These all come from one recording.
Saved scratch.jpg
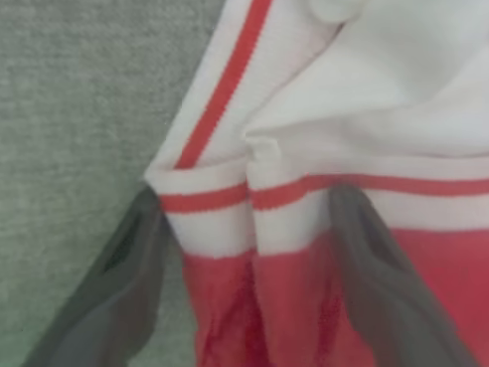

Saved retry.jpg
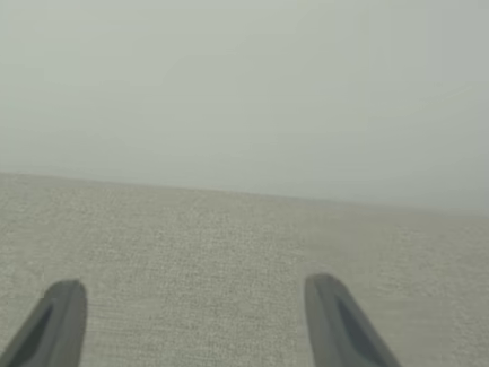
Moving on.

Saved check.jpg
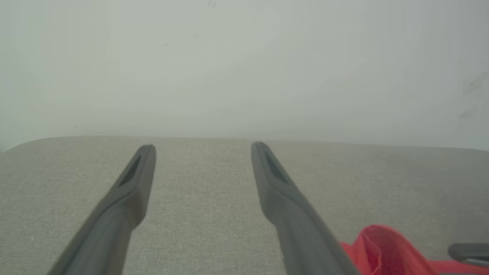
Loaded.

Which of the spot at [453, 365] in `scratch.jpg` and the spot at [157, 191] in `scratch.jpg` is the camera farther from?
spot at [157, 191] in `scratch.jpg`

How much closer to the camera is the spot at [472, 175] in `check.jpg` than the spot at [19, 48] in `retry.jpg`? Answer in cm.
14.2

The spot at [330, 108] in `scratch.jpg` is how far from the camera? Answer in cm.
8.8

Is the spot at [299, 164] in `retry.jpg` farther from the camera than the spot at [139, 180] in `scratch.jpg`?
Yes.

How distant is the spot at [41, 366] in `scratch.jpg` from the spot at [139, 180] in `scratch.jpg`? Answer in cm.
3.7

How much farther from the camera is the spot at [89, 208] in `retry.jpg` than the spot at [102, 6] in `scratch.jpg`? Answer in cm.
32.5

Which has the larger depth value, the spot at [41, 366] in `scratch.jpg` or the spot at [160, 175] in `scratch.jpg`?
spot at [160, 175] in `scratch.jpg`

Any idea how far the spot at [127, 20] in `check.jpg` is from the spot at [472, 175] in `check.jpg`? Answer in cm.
76.4

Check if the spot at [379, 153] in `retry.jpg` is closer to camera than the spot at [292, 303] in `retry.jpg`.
No.

